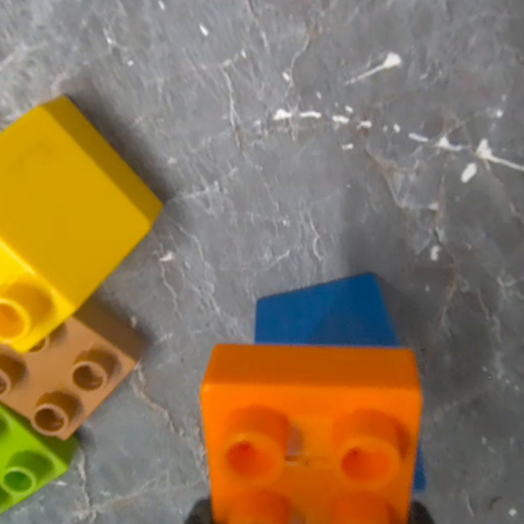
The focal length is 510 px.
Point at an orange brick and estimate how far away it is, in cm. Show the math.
Pixel: (312, 415)
Edge pixels: (214, 512), (406, 516)
Apparent size = √((406 − 214)² + (516 − 512)²) = 192 px
Actual size ≈ 3.0 cm
Depth = focal length × actual size / apparent size = 510 × 3.0 / 192 = 8.0 cm
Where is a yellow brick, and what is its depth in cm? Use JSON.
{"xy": [38, 215], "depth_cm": 9.6}
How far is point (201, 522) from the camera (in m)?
0.09
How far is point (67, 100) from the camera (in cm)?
11.0
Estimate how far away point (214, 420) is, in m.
0.08
